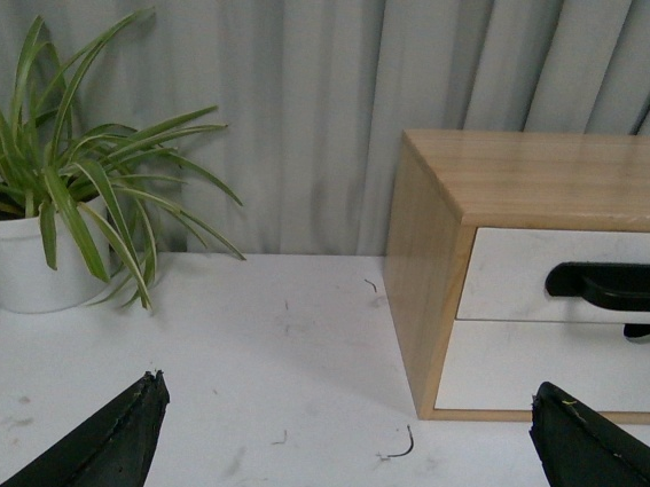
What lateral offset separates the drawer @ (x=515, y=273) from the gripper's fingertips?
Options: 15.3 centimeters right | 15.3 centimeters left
15.3 centimeters right
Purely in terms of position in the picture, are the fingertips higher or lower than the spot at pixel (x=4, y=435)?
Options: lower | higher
higher
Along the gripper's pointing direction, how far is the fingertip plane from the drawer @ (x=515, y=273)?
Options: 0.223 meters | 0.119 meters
0.223 meters
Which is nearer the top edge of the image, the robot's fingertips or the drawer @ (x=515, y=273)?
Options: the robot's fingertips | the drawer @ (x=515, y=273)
the drawer @ (x=515, y=273)
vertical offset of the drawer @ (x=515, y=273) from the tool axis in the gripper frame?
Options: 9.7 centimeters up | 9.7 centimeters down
9.7 centimeters down
